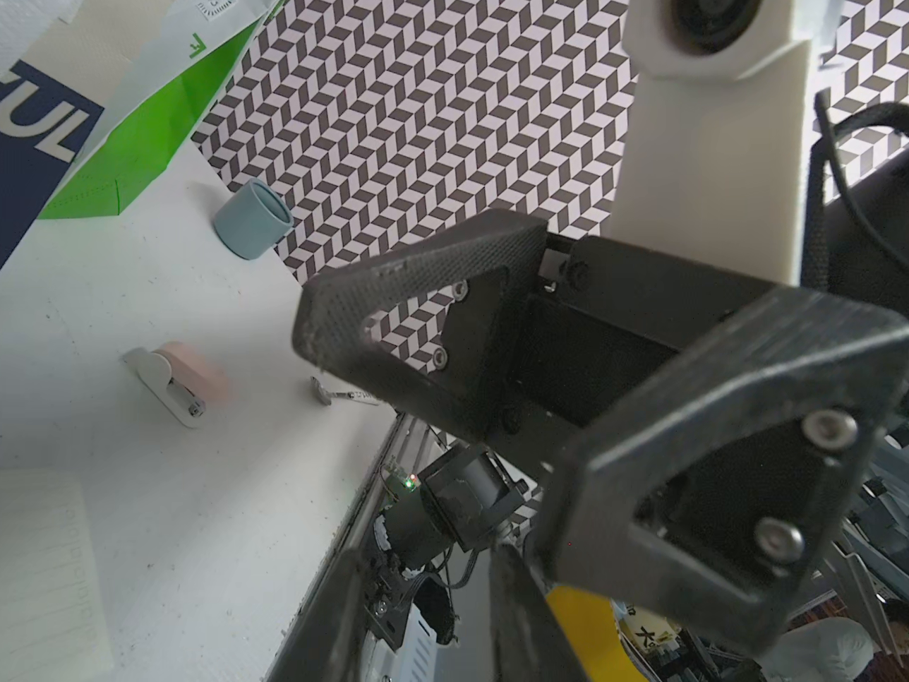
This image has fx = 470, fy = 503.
Query: how much distance between gripper fingers and the paper @ (13, 615)
Answer in centimeters.
Result: 23.6 centimeters
